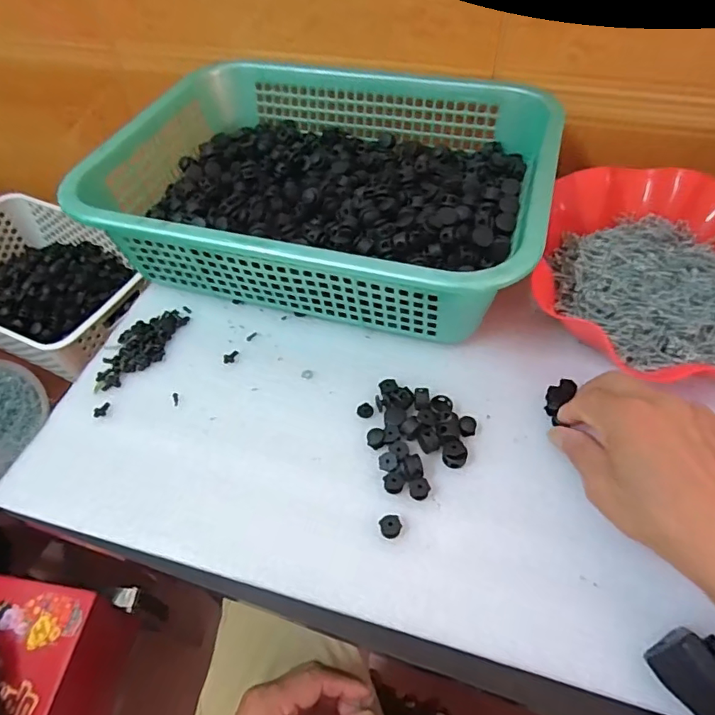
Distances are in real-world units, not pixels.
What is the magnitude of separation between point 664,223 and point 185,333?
0.437 metres

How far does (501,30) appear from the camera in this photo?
518 mm

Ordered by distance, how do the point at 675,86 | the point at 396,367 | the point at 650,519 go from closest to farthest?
the point at 650,519, the point at 396,367, the point at 675,86

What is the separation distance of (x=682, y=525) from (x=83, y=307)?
0.726 meters

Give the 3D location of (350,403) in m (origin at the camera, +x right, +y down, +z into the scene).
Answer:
(-0.005, 0.036, 0.412)

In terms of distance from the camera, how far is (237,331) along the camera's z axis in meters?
0.464

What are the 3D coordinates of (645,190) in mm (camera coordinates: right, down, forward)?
(264, -153, 483)

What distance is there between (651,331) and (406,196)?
9.13 inches

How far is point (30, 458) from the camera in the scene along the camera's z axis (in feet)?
1.294

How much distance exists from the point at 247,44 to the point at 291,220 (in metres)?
0.312

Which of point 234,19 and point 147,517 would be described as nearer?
point 147,517

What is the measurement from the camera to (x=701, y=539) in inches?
10.64

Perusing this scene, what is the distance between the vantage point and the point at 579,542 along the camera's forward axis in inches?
13.35

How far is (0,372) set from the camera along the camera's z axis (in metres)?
0.716

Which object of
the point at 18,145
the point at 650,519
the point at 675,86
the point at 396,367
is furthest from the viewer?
the point at 18,145

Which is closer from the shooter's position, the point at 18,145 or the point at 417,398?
the point at 417,398

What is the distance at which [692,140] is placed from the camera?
1.755 feet

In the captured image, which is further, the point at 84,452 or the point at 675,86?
the point at 675,86

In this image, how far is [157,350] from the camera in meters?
0.454

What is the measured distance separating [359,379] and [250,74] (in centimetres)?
38.9

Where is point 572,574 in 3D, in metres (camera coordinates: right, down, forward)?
(0.134, 0.135, 0.328)

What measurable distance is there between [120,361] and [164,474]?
0.118 metres

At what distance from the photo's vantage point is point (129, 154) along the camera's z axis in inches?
19.76
